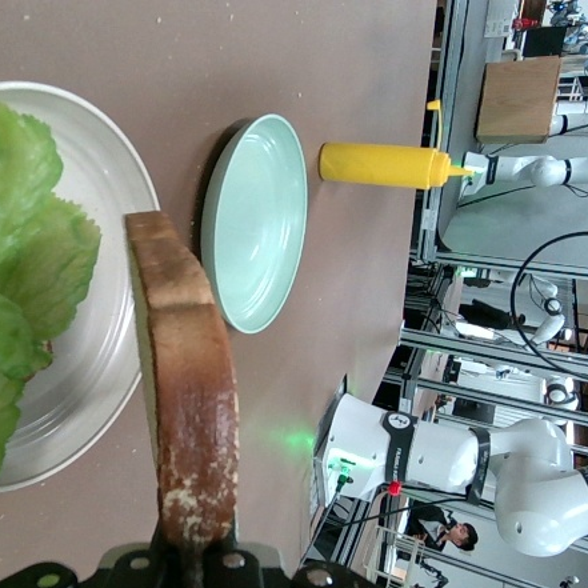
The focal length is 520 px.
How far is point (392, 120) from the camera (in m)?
0.988
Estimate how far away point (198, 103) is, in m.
0.395
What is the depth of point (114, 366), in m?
0.339
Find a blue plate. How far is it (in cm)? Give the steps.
Location: (255, 207)
Edges: (241, 331), (265, 115)
Apparent size = √((265 − 241)² + (331 − 115)²) = 217 px
True size ≈ 19.6 cm
Distance = focal length × true size / apparent size = 520 × 19.6 / 217 = 47.0 cm
